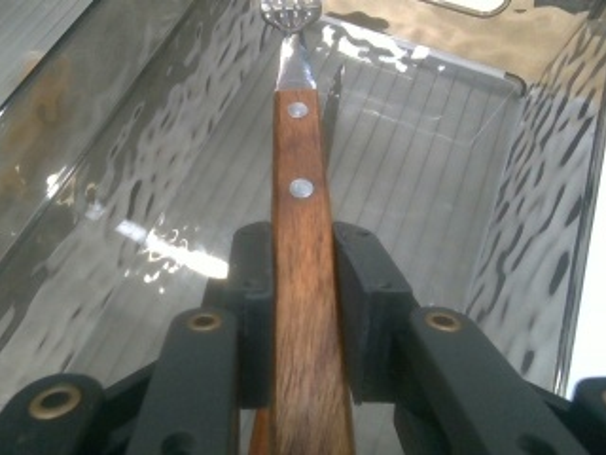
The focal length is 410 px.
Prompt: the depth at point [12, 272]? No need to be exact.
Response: 11 centimeters

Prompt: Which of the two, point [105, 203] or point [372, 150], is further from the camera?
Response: Point [372, 150]

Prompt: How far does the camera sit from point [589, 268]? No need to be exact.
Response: 21 centimeters

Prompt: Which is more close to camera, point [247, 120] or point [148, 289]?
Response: Point [148, 289]

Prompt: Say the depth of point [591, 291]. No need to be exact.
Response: 20 centimeters

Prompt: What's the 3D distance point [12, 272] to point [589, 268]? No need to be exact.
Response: 24 centimeters

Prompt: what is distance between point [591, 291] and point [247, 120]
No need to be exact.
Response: 19 centimeters

